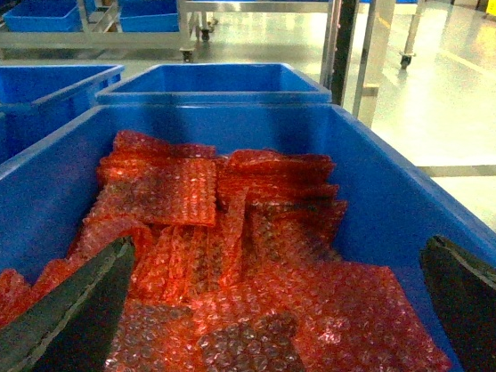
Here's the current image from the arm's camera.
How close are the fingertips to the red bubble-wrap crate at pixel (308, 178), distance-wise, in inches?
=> 13.9 inches
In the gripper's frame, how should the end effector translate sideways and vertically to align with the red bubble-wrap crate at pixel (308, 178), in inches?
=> right 2.7 inches / down 6.6 inches
